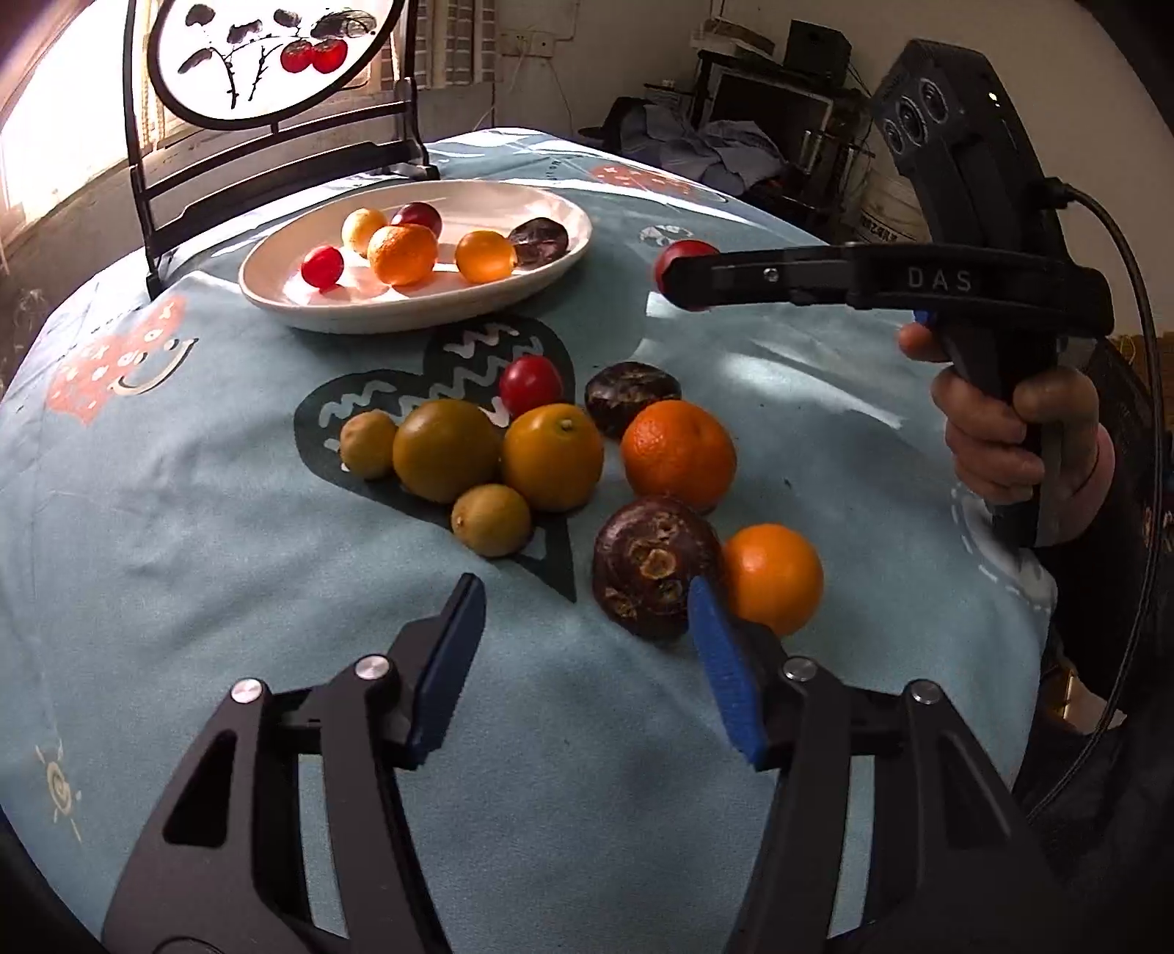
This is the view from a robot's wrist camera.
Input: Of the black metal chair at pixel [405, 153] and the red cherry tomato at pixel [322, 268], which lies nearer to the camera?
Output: red cherry tomato
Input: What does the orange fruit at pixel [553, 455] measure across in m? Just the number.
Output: 0.035
